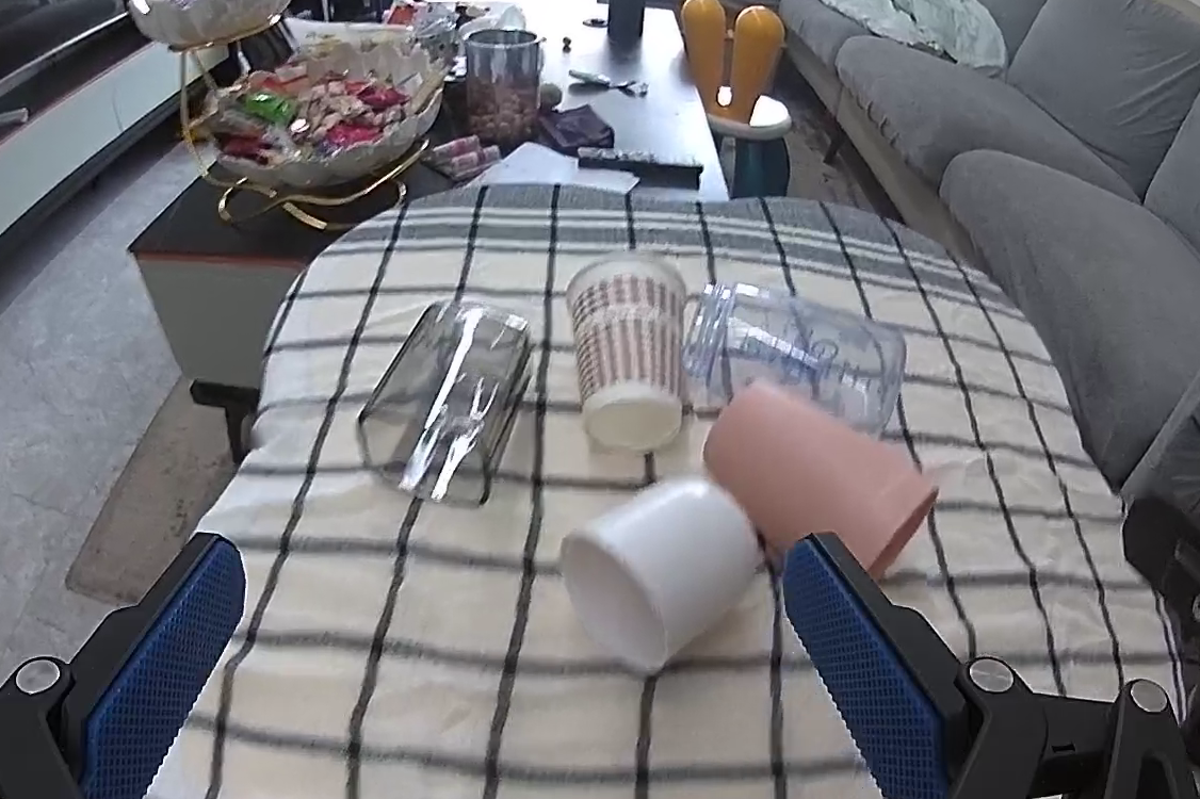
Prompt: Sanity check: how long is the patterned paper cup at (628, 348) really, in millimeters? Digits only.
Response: 113

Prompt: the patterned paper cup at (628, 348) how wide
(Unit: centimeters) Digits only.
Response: 5.9

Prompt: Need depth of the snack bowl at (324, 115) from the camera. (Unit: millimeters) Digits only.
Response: 689

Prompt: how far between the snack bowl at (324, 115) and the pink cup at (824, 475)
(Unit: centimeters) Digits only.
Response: 64.1

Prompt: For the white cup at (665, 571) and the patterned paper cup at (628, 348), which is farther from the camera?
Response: patterned paper cup

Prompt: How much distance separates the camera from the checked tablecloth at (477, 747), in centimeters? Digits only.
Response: 23.3

